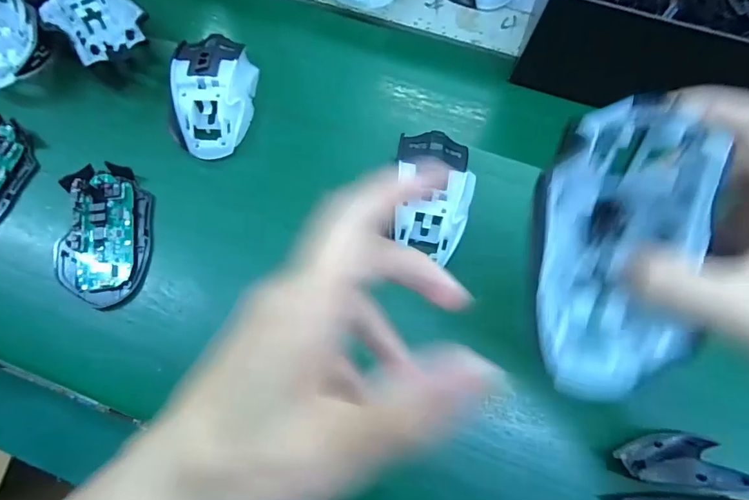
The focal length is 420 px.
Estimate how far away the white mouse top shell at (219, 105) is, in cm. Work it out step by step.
Endpoints: (212, 34), (212, 161)
Actual size ≈ 10.7 cm
Apparent size = 161 - 34 = 127 px
Distance from the camera = focal length · actual size / apparent size = 420 · 10.7 / 127 = 35.4 cm
